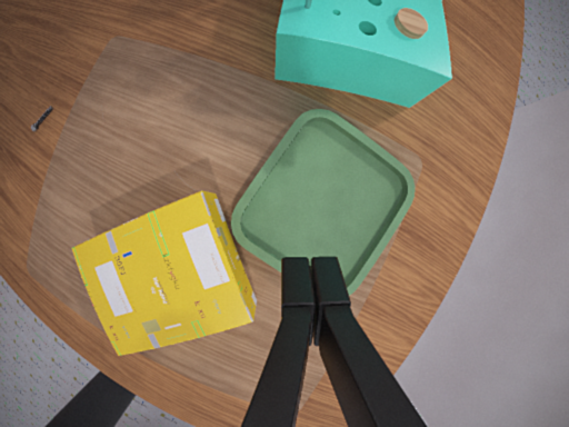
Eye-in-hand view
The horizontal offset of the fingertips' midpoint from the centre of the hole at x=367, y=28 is 15.5cm.
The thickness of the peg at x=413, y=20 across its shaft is 2.4cm.
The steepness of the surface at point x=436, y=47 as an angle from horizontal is 0 degrees.
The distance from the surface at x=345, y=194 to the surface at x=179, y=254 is 13.2cm.
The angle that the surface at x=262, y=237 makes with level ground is 1 degree.
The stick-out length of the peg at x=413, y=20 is 0.7cm.
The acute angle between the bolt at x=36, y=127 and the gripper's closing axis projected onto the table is 34 degrees.
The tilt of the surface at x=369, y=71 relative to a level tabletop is 90 degrees.
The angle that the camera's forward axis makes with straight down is 3 degrees.
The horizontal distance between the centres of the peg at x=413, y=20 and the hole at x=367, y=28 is 3.5cm.
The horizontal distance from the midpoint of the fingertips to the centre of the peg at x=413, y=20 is 17.7cm.
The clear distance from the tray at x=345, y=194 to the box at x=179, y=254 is 0.4cm.
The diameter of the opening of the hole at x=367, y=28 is 1.3cm.
